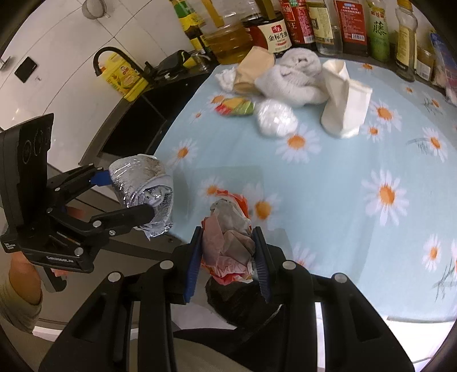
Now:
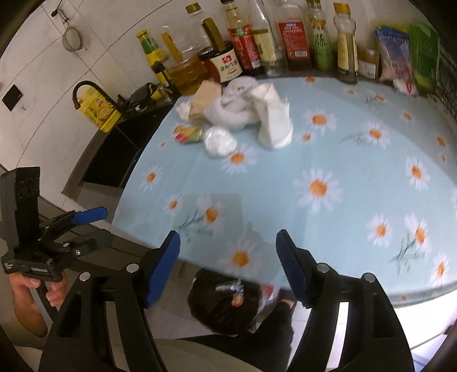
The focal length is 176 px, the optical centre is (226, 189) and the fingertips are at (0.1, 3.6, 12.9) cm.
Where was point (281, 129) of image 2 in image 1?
[357, 116]
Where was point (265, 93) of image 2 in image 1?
[339, 70]
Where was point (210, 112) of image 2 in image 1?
[265, 83]
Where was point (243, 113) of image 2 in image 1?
[307, 88]
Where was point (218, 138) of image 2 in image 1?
[277, 114]
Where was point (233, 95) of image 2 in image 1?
[292, 66]
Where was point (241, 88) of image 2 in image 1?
[303, 60]
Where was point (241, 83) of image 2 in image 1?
[302, 55]
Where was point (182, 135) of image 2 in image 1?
[225, 106]
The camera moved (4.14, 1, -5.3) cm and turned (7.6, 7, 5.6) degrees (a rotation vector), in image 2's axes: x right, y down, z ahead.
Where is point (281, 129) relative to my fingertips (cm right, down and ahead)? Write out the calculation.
Same point in image 1: (357, 116)
Lens distortion: too large to triangulate
Depth ≈ 21.7 cm
Right of the camera ≈ 7.4 cm
Down from the camera ≈ -8.0 cm
From the fingertips = (right, down, depth) - fingertips = (7.4, -8.0, 21.7) - (0.1, 3.6, 12.9) = (7.3, -11.6, 8.8) cm
Is that point where the fingertips would close? no
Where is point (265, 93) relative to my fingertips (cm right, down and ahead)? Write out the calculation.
Same point in image 1: (339, 70)
Lens distortion: too large to triangulate
Depth ≈ 21.8 cm
Right of the camera ≈ 5.5 cm
Down from the camera ≈ -13.6 cm
From the fingertips = (right, down, depth) - fingertips = (5.5, -13.6, 21.8) - (0.1, 3.6, 12.9) = (5.4, -17.2, 8.9) cm
Is that point where the fingertips would close? no
